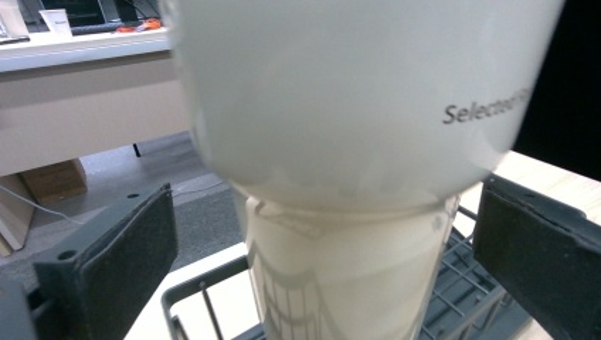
How much farther from the viewer is pixel 67,152 than pixel 64,248? A rough figure will do. Tell me briefly. Around 115 cm deeper.
Can you tell how far pixel 80,77 is from the camera? A rough figure will do. Tell me briefly. Around 111 cm.
Is it pixel 132,183 or pixel 387,284 that's farther from the camera? Answer in a sentence. The farther one is pixel 132,183.
Work out how far pixel 498,262 is from the camera's viewpoint. A rough figure will do. Tell me briefly. Looks like 10 cm.
If I'm looking through this camera, how far away is pixel 374,148? A rough figure will do. Tell me briefly. Somewhere near 5 cm.
Roughly how far is pixel 498,262 from pixel 80,77 in the actual scene? A rough figure will do. Tell me briefly. 137 cm
